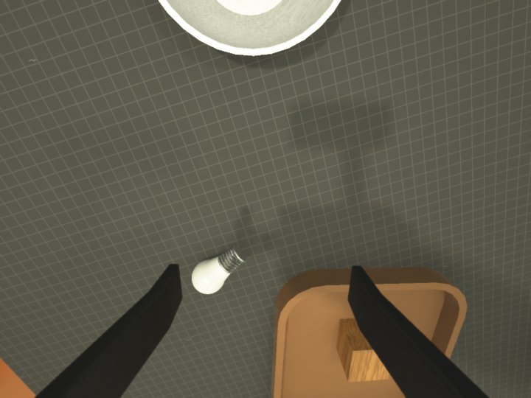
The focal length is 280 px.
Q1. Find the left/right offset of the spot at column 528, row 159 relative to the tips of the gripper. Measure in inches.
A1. 8.6 in to the right

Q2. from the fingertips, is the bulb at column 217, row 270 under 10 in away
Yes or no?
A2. yes

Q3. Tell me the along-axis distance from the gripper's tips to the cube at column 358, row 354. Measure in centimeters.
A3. about 8.0 cm

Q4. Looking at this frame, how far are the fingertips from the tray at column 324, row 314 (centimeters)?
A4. about 18.0 cm

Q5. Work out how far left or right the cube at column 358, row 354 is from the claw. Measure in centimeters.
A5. 8.0 cm to the right

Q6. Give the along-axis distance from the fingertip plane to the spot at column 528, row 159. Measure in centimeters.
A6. about 12.9 cm

